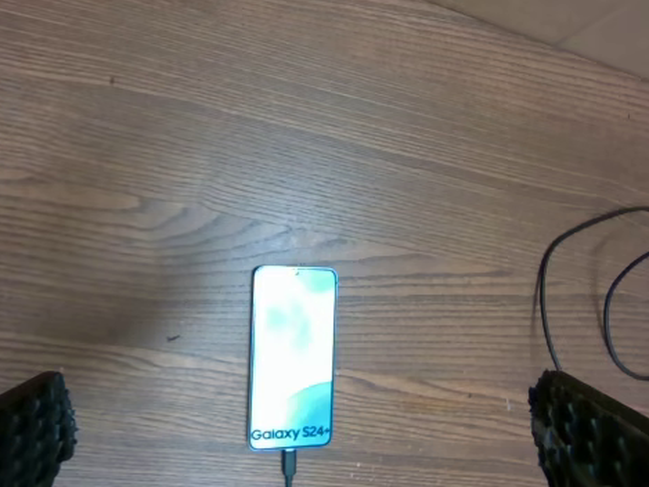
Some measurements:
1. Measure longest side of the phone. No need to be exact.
16 cm.
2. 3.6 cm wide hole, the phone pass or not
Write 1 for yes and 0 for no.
0
